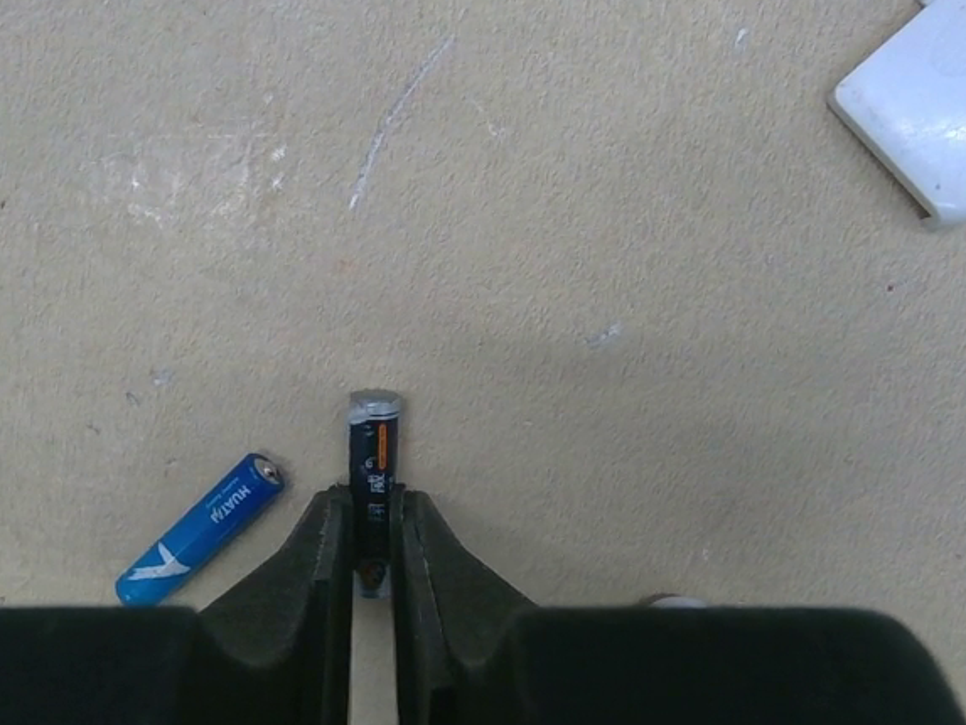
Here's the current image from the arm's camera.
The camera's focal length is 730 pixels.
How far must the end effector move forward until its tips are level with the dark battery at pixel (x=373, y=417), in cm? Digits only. 0.9
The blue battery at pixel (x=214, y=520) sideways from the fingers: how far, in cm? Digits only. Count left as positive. 3.2
